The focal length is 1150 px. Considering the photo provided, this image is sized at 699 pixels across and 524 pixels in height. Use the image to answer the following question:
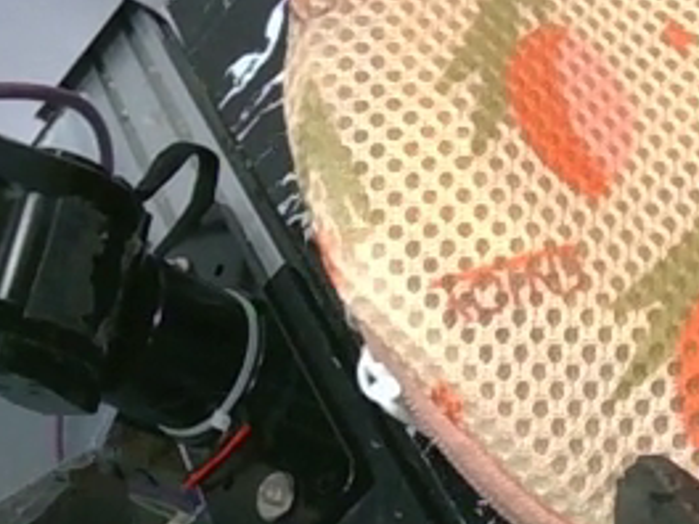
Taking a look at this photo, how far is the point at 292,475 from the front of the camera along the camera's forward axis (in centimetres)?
43.9

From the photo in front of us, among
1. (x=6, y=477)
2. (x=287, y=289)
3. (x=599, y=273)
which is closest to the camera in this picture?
(x=599, y=273)

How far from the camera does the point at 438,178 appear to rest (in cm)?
15.7

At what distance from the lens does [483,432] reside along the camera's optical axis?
14.4cm

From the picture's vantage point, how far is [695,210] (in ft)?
0.507

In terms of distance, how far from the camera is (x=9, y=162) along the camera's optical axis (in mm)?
400

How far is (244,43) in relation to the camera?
0.605m

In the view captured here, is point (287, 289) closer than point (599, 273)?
No

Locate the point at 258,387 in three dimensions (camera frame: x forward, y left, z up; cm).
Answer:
(46.5, 3.6, -5.1)

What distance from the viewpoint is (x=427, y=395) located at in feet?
0.480

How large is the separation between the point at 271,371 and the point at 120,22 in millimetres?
330

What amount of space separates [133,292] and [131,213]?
29 mm

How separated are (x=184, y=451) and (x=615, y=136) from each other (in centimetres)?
36.0

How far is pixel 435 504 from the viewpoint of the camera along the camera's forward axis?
391 mm

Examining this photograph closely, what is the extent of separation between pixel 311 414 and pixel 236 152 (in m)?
0.171

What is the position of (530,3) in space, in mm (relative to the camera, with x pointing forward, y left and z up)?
(174, -28, 39)

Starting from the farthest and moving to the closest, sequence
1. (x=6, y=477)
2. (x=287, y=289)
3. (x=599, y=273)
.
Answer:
1. (x=6, y=477)
2. (x=287, y=289)
3. (x=599, y=273)

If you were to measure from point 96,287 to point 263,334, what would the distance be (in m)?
0.089

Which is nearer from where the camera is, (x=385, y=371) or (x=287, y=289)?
(x=385, y=371)

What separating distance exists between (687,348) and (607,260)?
0.051 feet

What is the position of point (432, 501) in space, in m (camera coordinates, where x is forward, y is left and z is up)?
(0.393, -0.029, -0.083)

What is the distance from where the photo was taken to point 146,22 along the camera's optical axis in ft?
2.290
